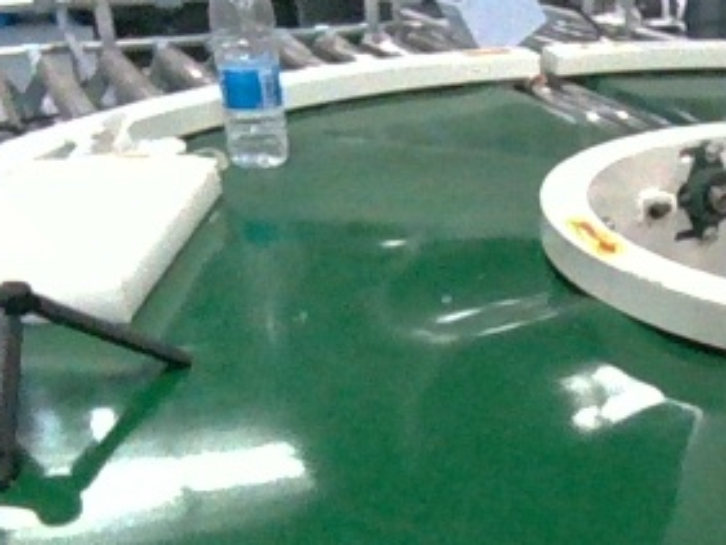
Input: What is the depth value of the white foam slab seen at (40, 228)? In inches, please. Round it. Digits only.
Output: 36
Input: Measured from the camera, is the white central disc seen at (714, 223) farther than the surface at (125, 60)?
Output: No.
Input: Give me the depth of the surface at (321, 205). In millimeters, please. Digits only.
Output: 1046
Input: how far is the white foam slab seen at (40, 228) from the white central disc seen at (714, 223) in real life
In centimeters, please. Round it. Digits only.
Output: 67
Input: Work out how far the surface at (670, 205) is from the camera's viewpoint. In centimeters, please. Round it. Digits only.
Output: 108
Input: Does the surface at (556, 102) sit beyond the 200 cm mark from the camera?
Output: No.
